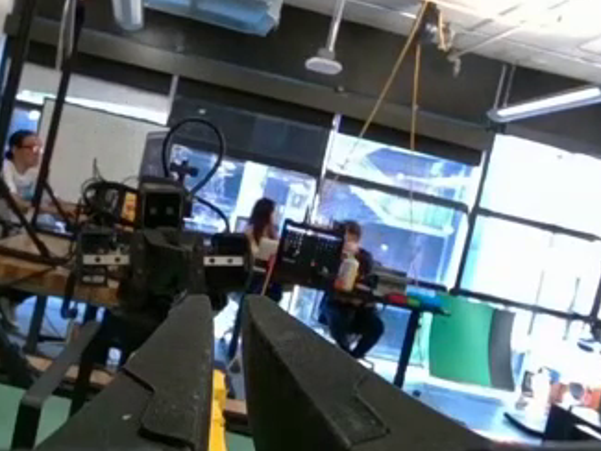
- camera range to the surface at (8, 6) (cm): 360
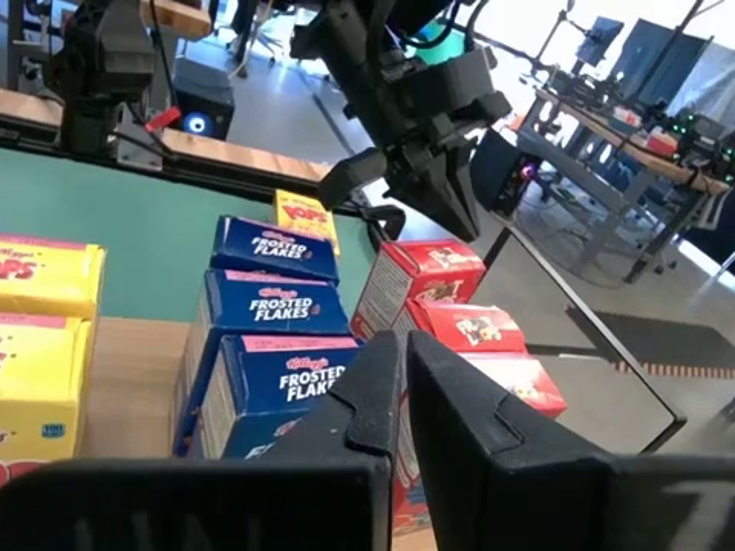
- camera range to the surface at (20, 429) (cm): 16
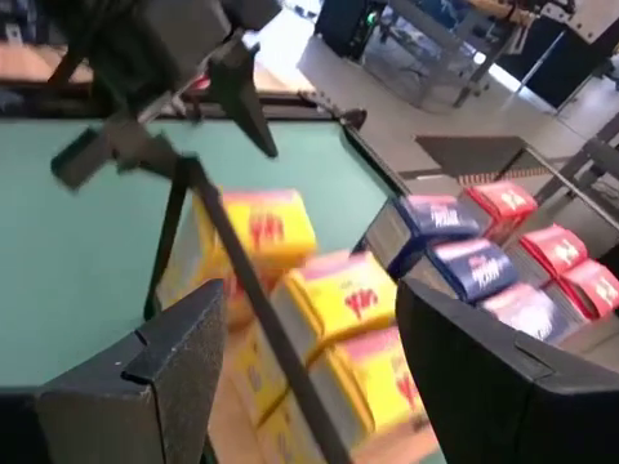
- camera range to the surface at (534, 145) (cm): 359
